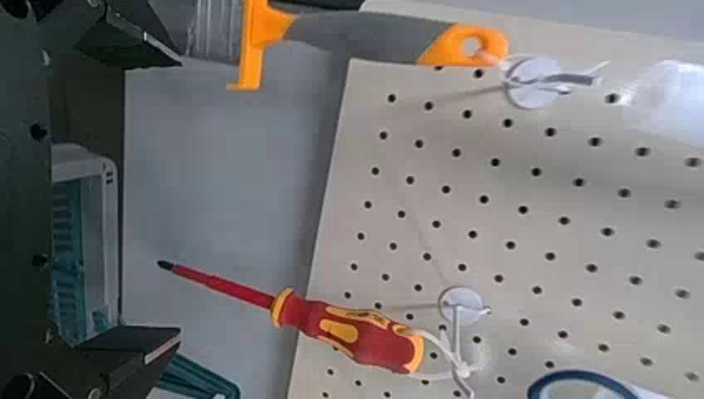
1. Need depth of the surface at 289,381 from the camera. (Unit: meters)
0.411 m or so.
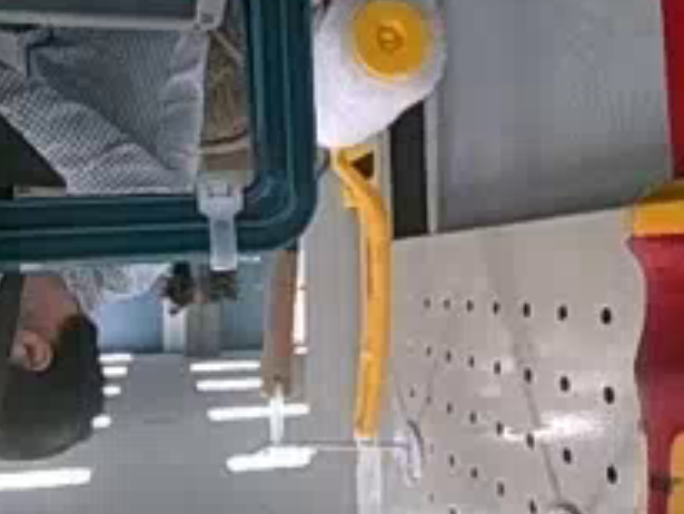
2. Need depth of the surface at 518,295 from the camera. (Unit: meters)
0.332 m or so.
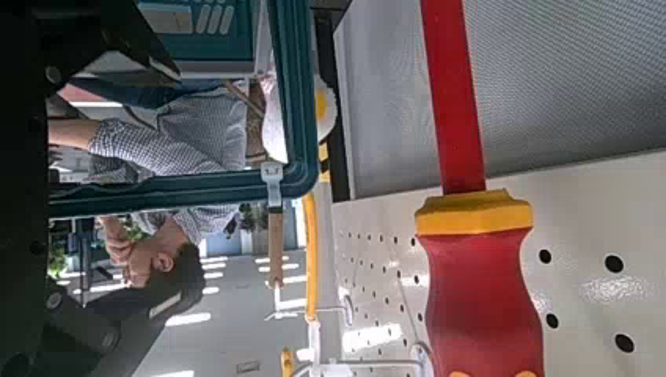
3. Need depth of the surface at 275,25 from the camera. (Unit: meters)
0.115 m or so.
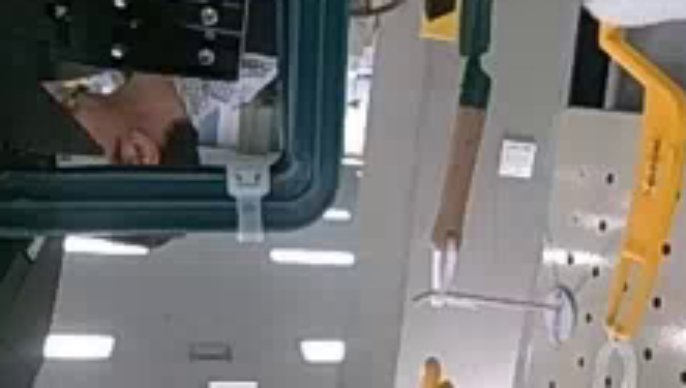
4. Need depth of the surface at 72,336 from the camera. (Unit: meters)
3.882 m or so.
